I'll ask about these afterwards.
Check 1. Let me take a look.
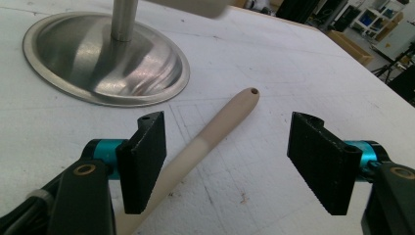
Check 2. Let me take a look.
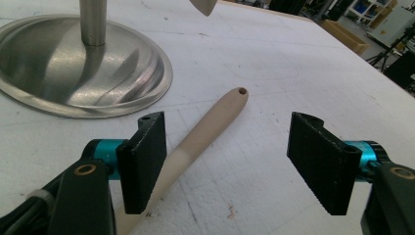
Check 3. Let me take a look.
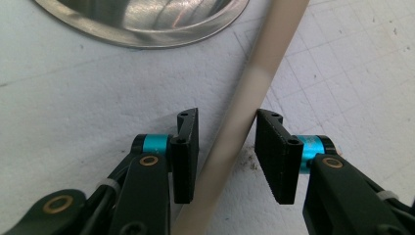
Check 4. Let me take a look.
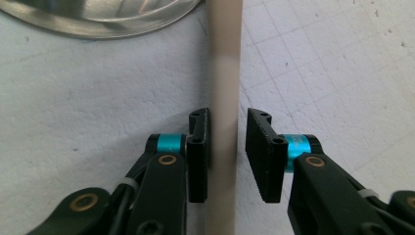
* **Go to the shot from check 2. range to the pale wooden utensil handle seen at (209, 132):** 16.5cm
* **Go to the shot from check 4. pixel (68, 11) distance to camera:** 10.1cm
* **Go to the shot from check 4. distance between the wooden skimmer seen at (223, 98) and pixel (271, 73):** 4.8cm
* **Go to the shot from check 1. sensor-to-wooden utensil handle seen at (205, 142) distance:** 16.0cm
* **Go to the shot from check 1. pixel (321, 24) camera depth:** 317.7cm
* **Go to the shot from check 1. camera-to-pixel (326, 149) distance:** 7.5cm
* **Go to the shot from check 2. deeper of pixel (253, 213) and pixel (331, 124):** Pixel (331, 124)
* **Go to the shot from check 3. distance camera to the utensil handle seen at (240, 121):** 9.4cm
